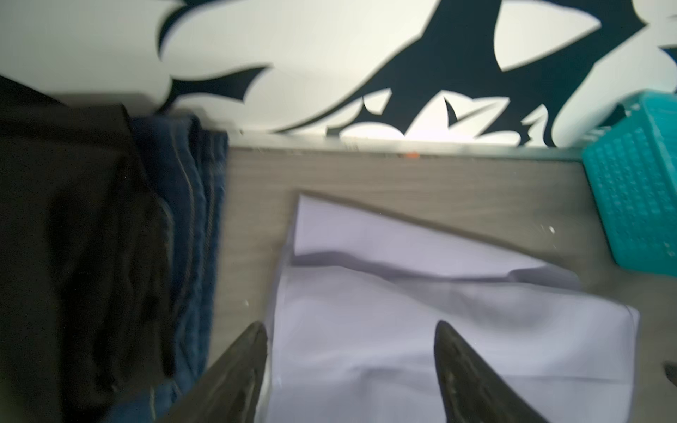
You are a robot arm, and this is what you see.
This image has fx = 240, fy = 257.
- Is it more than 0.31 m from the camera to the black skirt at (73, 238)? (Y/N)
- N
